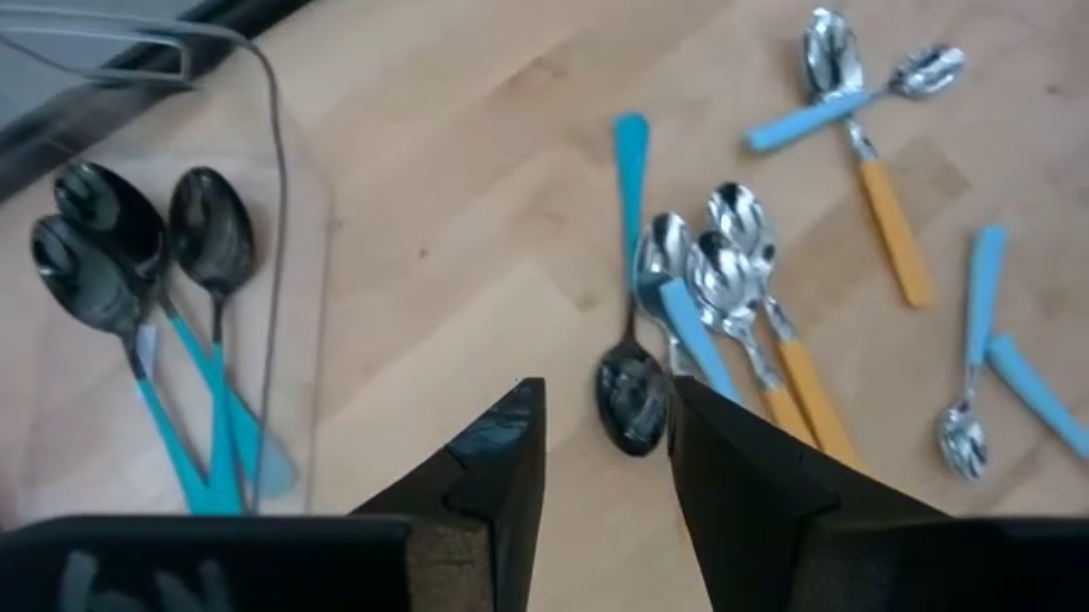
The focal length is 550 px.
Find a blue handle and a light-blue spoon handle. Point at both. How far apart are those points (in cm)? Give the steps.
Blue handle: pixel (989, 245), depth ≈ 33.9 cm
Light-blue spoon handle: pixel (630, 124), depth ≈ 33.9 cm
Offset across the image ≈ 23.6 cm
Depth offset = 33.9 - 33.9 = 0.0 cm
Distance = √(offset across the image² + depth offset²) = √(23.6² + 0.0²) = 23.6 cm
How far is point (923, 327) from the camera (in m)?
0.339
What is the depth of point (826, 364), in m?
0.331
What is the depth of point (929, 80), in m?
0.350
